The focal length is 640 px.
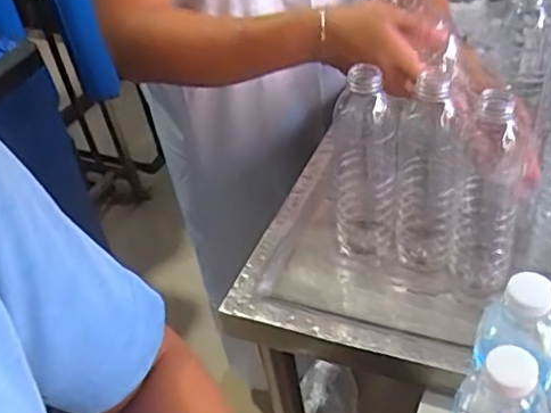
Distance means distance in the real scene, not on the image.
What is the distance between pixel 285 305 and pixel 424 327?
0.458ft

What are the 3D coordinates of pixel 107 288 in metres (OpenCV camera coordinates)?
(-0.084, 0.042, 0.335)

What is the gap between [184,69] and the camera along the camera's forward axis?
2.425 ft

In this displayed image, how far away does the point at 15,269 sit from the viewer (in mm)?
284

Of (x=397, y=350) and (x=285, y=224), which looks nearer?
(x=397, y=350)

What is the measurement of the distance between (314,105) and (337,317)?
410mm

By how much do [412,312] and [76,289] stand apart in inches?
15.33

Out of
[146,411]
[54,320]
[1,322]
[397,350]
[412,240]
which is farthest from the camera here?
[412,240]

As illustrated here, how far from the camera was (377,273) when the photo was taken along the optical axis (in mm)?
668

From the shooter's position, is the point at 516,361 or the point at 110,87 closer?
the point at 516,361

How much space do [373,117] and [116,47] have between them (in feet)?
1.170

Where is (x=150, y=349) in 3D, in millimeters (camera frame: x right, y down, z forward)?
(-67, 79, 359)

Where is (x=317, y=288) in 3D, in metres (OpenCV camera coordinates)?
(0.044, 0.085, 0.662)

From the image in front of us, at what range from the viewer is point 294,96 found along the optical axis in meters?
0.931

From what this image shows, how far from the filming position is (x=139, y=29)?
0.750 m

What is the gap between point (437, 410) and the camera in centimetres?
57.9

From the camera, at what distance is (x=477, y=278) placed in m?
0.632

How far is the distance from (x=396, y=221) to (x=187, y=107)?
0.391m

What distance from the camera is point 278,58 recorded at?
0.666m

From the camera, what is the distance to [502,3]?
1075 millimetres

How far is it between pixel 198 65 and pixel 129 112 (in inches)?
50.87

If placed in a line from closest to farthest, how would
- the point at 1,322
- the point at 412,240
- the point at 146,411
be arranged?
1. the point at 1,322
2. the point at 146,411
3. the point at 412,240

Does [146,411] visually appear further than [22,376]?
Yes
